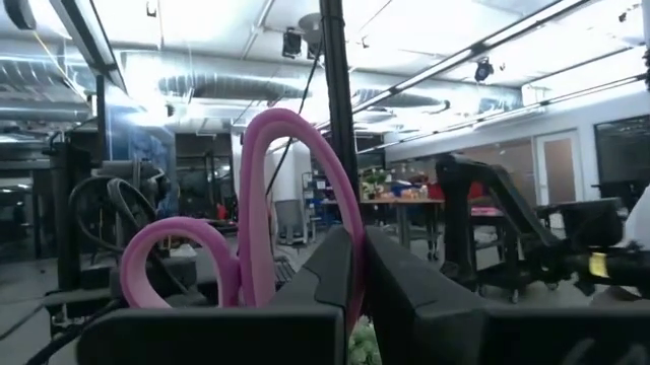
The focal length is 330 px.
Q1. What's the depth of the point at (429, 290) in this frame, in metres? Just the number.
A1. 0.06

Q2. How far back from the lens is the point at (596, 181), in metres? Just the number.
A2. 4.93

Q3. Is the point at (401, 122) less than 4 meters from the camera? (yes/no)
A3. no

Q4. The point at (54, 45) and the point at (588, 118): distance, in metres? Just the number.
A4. 7.16

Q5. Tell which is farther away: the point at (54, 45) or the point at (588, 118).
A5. point at (588, 118)

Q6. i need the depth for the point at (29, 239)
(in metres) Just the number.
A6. 4.05

